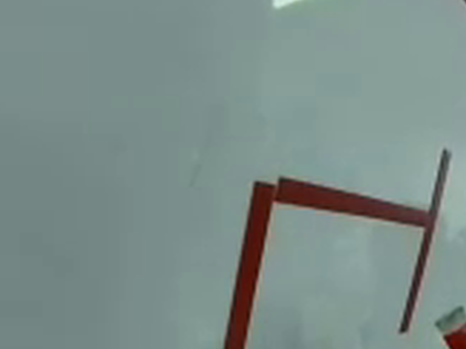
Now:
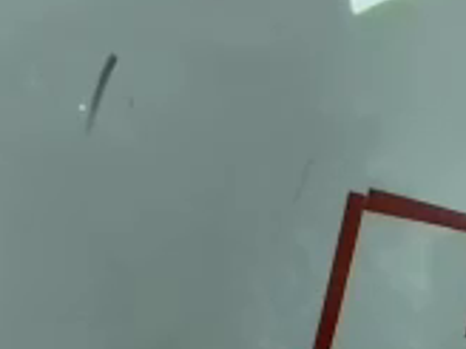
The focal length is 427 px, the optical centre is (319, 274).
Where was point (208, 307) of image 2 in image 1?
[99, 313]
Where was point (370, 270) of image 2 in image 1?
[287, 265]
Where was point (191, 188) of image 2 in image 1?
[70, 180]
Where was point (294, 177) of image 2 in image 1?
[192, 165]
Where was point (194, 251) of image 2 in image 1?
[77, 250]
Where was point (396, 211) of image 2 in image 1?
[312, 202]
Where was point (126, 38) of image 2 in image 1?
out of view
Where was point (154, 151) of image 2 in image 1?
[24, 140]
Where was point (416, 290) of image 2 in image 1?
[342, 284]
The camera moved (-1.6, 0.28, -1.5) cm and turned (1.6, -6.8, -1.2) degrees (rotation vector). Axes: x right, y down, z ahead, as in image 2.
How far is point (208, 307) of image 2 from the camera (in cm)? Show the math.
Same point in image 1: (99, 313)
Lens distortion: too large to triangulate
Depth by eye ≈ 15.3 cm
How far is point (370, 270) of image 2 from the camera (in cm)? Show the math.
Same point in image 1: (287, 265)
Lens distortion: small
Corrected for the turn = (287, 265) rotated by (-1.6, 6.8, 1.2) degrees = (338, 277)
Disparity in x = 338 − 370 = -32 px
Pixels from centre = 338 − 319 = 19 px
Depth = (focal length × move right − pixels from centre × move ahead) ÷ disparity = (427 × (-1.6) − 19 × (-1.5)) ÷ (-32) = (-683.2 − (-28.5)) ÷ (-32) = -654.7 ÷ (-32) = 20.5 cm
